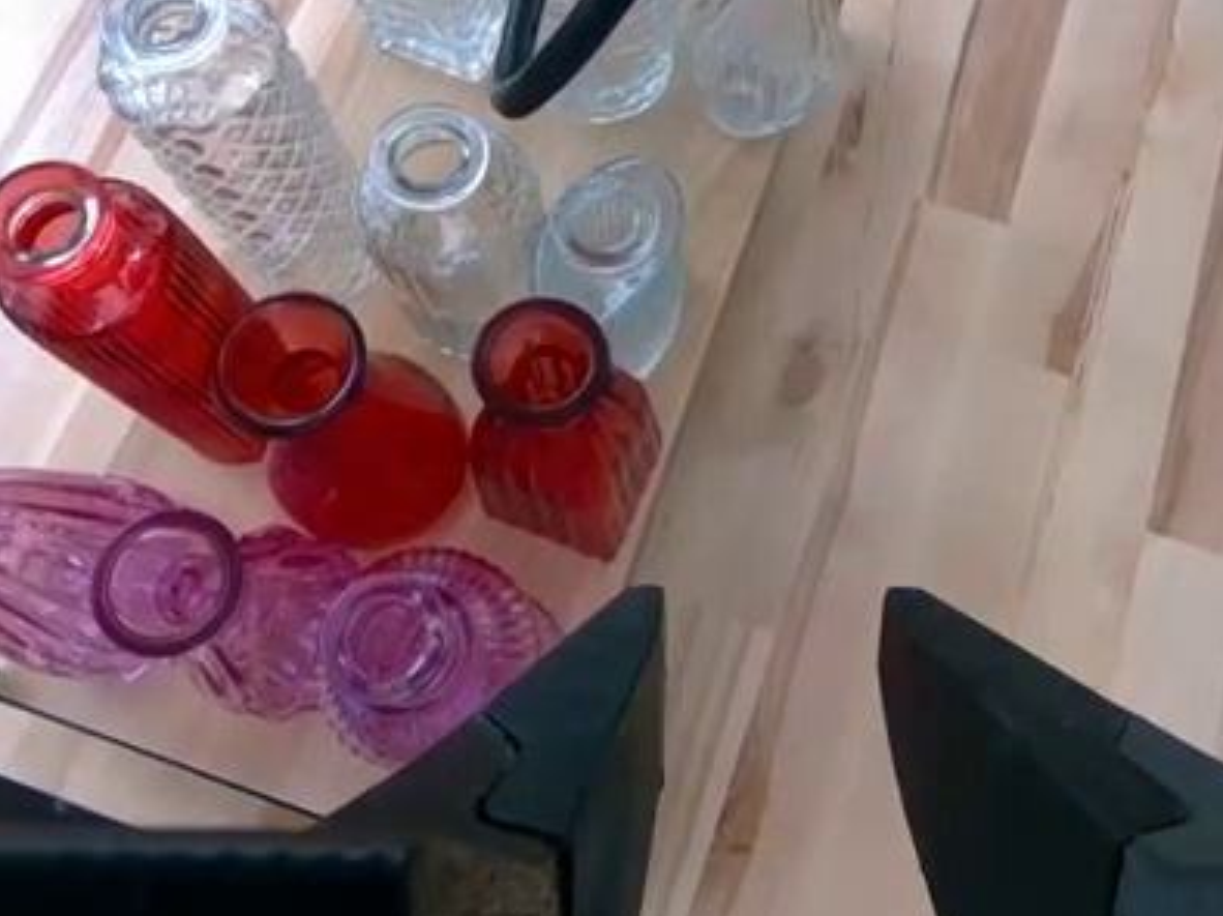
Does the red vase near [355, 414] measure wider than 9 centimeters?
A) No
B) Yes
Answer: A
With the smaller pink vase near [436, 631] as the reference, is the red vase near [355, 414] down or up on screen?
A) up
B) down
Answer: A
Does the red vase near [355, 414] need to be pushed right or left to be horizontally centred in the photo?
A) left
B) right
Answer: B
